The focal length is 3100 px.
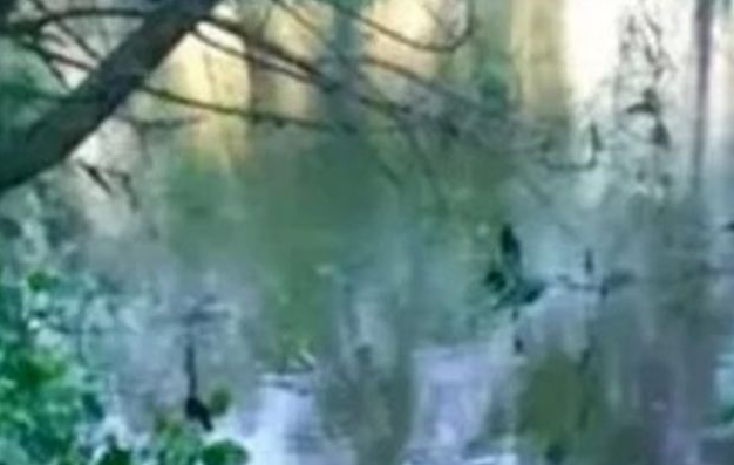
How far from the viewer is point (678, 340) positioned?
33.5ft

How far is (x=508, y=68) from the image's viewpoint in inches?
311

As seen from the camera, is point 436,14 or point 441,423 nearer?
point 436,14

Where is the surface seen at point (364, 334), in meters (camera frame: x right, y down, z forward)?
(-0.01, 0.36, 11.05)

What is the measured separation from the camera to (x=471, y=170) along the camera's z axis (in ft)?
25.0

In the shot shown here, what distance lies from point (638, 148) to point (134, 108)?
2.65 metres

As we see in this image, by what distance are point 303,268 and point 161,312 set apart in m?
1.50

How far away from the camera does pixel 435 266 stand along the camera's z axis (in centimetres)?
1053

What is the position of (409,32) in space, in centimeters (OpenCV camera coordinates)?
(10, -47, 719)

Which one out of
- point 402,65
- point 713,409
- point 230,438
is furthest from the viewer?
point 713,409

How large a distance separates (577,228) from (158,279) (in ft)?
5.14

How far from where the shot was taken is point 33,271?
24.2ft

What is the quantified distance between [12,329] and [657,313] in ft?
10.8

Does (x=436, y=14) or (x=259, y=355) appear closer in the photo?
(x=436, y=14)

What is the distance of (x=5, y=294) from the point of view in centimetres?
711

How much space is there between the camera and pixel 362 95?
274 inches

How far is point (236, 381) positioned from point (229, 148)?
1200mm

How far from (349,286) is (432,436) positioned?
0.75 metres

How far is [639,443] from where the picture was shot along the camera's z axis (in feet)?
35.3

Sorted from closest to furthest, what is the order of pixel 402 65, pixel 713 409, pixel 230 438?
pixel 402 65 → pixel 230 438 → pixel 713 409

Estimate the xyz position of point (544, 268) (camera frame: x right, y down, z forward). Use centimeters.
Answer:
(53, 11, 929)

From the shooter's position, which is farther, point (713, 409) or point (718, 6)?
point (713, 409)

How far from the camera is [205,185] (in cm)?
1043
